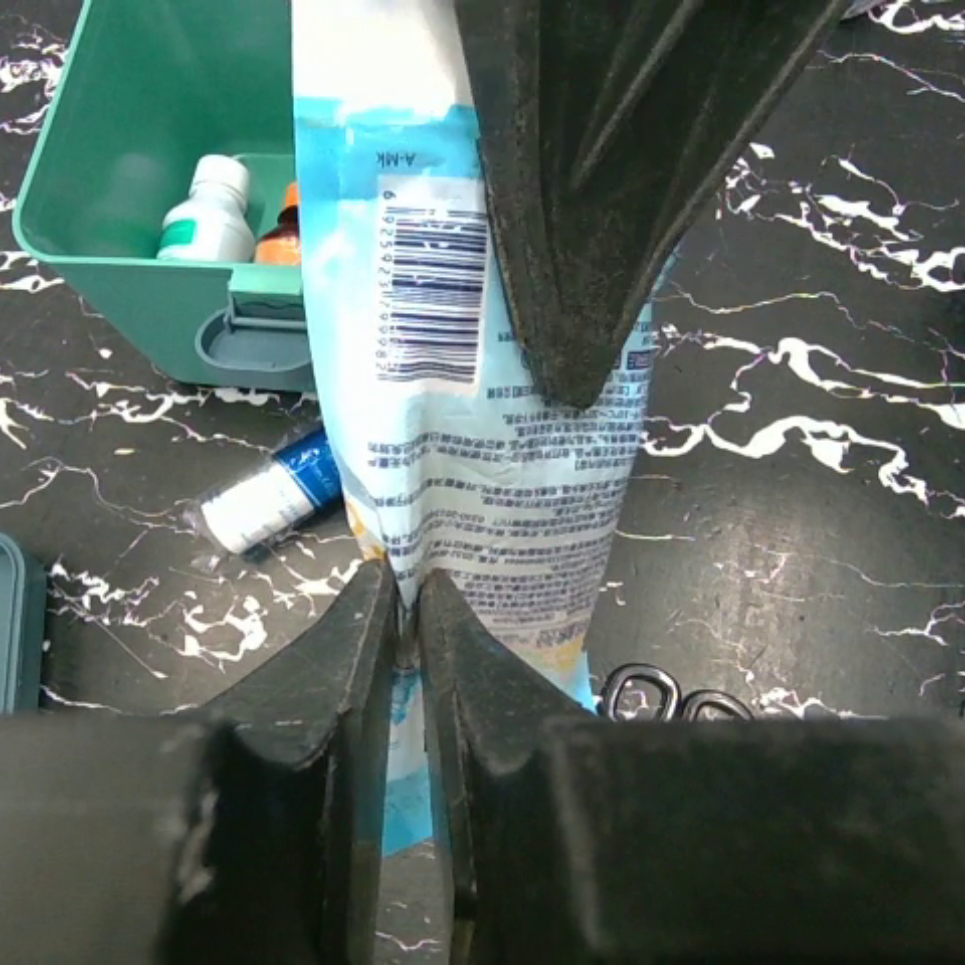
Q: Which horizontal direction in the frame leads the small bottle at (272, 497) to the sachet at (451, 342)?
A: right
Q: The kit at (131, 282) is the target. Which way does the sachet at (451, 342) have to move in the image to reach it, right or left?
A: left
Q: hey, quick one: if someone slid the sachet at (451, 342) over to the kit at (131, 282), would it be getting closer to the camera or farther from it?
A: farther
Q: Compared with the small bottle at (272, 497), is the sachet at (451, 342) closer to the camera or farther from it?
A: closer
Q: For moving the small bottle at (272, 497) to the kit at (131, 282), state the direction in the image: up or down.
A: up
